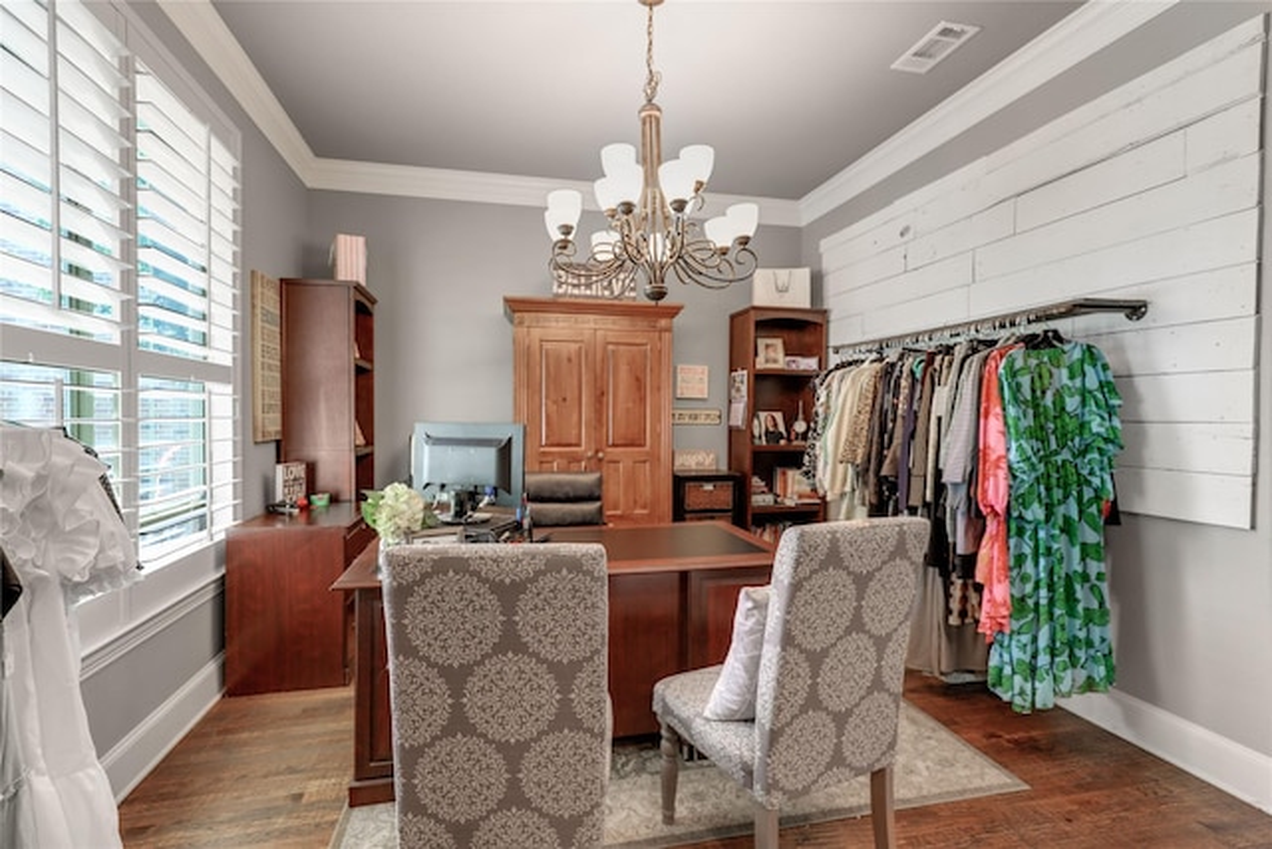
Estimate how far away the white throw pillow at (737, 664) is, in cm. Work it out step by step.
Edges: (745, 587), (728, 722)
Actual size ≈ 35.5 cm
Apparent size = √((745 - 728)² + (722 - 587)²) = 136 px
Focal length ≈ 610 px
Depth = focal length × actual size / apparent size = 610 × 35.5 / 136 = 159.2 cm
